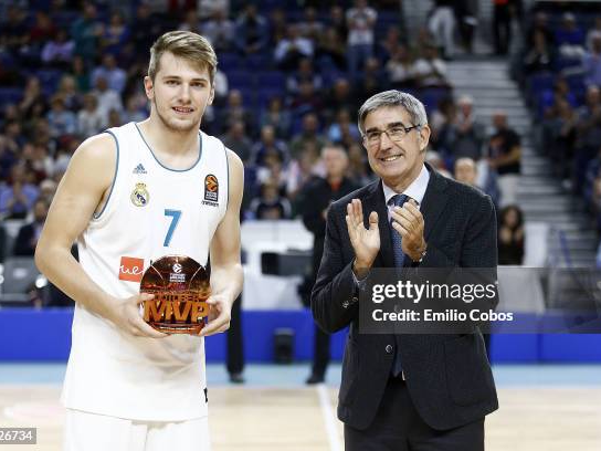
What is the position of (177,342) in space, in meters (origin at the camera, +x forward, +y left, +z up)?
(3.05, 0.35, -0.33)

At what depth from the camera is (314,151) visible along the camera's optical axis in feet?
40.0

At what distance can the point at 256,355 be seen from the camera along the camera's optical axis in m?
9.91

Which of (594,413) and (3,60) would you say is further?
(3,60)

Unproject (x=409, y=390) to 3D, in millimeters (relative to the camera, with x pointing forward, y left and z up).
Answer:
(3028, -302, -459)

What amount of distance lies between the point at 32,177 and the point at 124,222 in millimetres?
9357

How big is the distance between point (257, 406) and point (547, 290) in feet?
8.05

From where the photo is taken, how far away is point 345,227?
10.4 feet

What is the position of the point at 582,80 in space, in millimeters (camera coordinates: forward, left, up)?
(15258, -3948, 2032)

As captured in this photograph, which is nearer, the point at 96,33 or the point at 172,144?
the point at 172,144

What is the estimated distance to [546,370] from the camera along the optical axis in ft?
31.5

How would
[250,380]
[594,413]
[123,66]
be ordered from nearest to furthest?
1. [594,413]
2. [250,380]
3. [123,66]

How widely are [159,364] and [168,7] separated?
13674mm

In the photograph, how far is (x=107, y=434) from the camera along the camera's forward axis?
2952 mm

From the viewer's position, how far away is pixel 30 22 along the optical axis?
15773 mm

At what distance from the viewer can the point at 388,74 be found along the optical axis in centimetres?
1473

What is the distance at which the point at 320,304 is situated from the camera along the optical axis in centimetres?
313

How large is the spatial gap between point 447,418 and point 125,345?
91 centimetres

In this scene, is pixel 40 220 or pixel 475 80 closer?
pixel 40 220

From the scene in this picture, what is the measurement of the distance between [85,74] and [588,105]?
21.4 ft

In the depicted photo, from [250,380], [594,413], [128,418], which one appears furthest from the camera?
[250,380]

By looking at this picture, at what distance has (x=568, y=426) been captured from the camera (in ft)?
23.2

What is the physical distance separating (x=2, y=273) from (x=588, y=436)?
19.2 ft
